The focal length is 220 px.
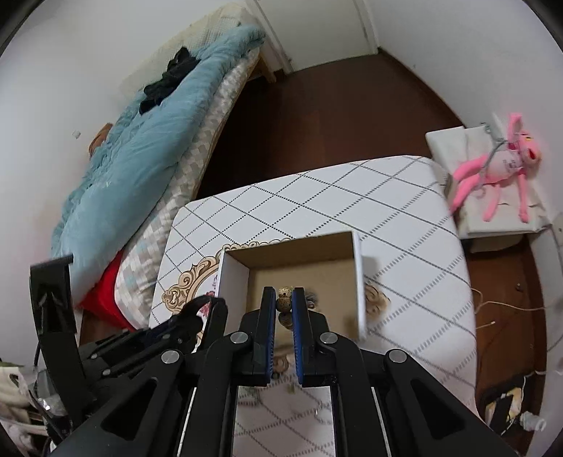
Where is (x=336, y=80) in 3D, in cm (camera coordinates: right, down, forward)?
(41.7, -114.1, 140.4)

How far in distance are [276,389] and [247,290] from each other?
0.154 meters

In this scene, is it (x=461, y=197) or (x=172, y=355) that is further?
(x=461, y=197)

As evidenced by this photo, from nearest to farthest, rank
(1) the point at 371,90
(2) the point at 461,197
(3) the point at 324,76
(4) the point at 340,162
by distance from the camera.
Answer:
(2) the point at 461,197 < (4) the point at 340,162 < (1) the point at 371,90 < (3) the point at 324,76

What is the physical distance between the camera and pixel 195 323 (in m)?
0.180

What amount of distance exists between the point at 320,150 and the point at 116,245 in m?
0.971

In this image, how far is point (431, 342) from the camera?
19.7cm

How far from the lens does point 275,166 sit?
1.130m

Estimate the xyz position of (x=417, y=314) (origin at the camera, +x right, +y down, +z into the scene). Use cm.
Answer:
(16.7, 10.4, 22.2)

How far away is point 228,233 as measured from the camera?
0.408 metres

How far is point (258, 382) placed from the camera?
0.201ft

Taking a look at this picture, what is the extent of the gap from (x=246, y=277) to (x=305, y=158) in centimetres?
87.4

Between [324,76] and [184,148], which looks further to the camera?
[324,76]

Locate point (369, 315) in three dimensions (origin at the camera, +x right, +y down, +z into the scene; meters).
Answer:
(0.109, 0.108, 0.248)

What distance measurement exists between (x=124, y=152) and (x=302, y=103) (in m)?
1.224

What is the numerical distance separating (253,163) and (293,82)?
1008 millimetres

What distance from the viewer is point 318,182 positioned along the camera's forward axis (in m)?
0.384

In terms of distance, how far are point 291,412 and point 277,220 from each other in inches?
11.74

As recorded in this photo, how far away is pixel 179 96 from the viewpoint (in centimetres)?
71.8

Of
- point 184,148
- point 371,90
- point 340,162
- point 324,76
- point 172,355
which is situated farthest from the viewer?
point 324,76

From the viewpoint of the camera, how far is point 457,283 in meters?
0.214

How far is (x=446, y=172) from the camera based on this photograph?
34.9 centimetres

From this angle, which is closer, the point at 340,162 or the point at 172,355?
the point at 172,355
